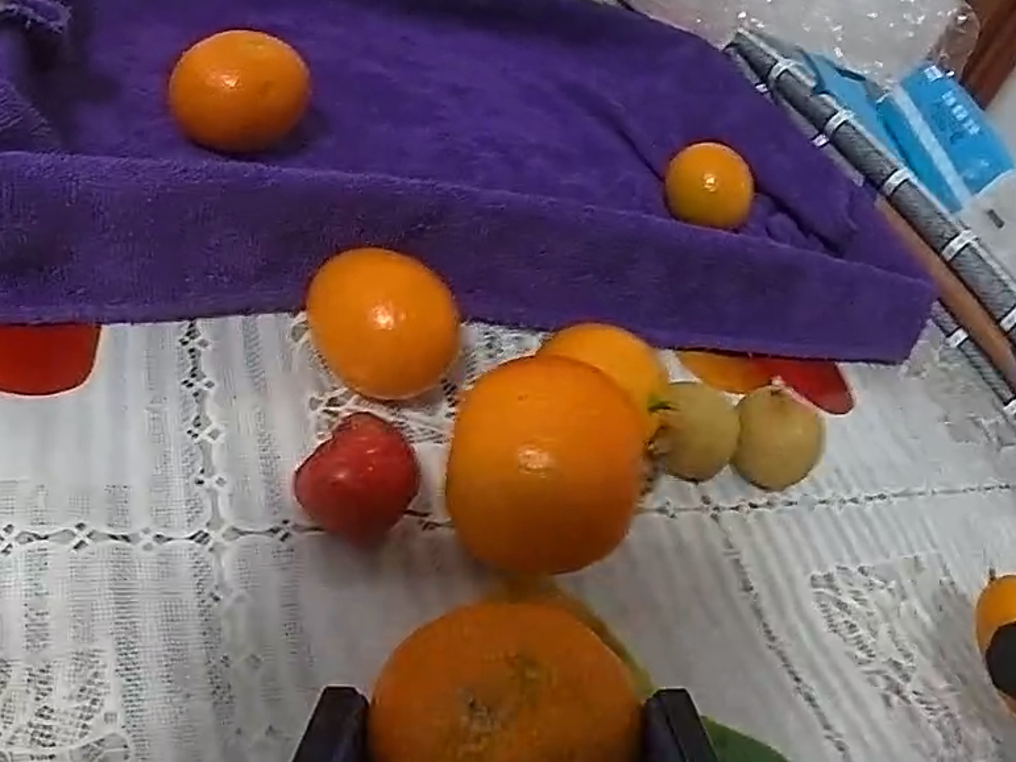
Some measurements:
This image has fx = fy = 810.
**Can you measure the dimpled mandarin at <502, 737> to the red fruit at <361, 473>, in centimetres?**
about 6.0 centimetres

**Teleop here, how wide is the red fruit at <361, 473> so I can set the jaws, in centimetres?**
about 2.1 centimetres

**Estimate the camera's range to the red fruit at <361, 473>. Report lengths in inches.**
about 5.7 inches

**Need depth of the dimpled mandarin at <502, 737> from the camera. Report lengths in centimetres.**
about 10.5 centimetres

